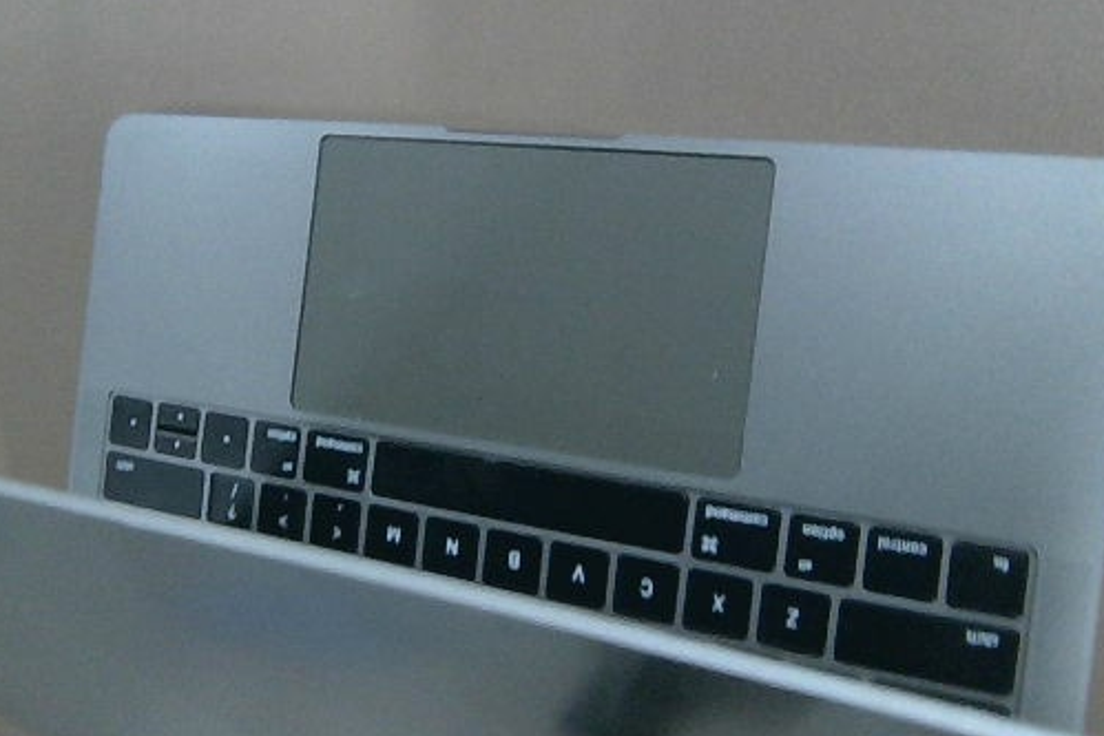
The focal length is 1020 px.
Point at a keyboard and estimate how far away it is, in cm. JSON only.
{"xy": [888, 604], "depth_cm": 25.2}
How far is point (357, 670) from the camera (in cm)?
15.4
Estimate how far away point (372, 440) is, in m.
0.305
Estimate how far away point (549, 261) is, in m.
0.286
